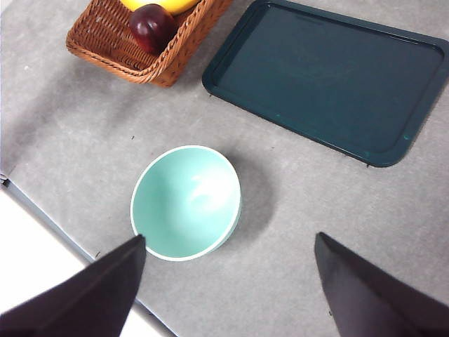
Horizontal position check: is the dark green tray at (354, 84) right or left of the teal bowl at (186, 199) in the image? right
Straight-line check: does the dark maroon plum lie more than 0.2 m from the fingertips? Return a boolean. true
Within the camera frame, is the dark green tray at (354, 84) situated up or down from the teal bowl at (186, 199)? up
